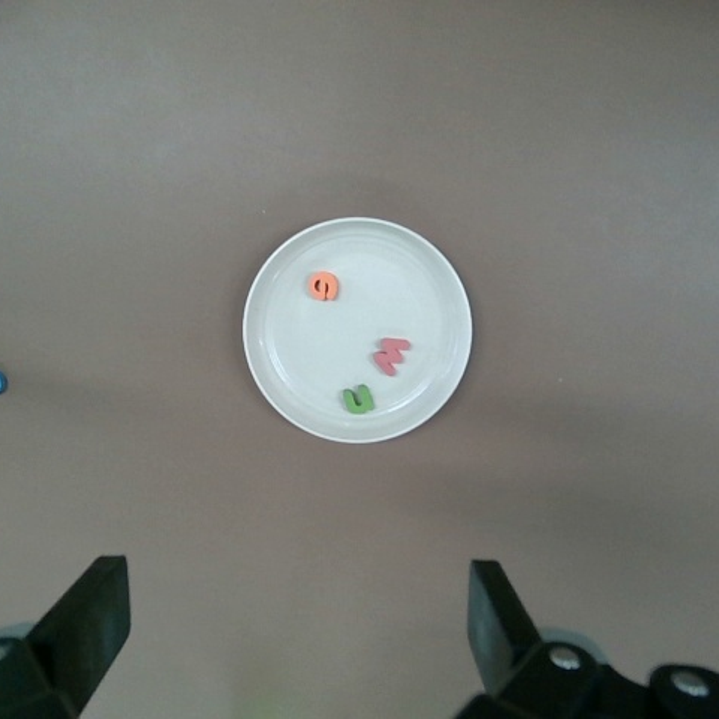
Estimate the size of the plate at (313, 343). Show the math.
Actual size ≈ 19.9 cm
Opposite edges: (243, 330), (471, 330)
Apparent size = 471 - 243 = 228 px
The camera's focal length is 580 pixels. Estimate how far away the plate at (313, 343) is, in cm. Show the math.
Depth = focal length × actual size / apparent size = 580 × 19.9 / 228 = 50.6 cm
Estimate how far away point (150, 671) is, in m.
0.619
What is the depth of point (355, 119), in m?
0.488
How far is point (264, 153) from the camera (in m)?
0.497
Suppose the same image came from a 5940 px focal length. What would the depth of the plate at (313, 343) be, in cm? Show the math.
Depth = focal length × actual size / apparent size = 5940 × 19.9 / 228 = 518.4 cm
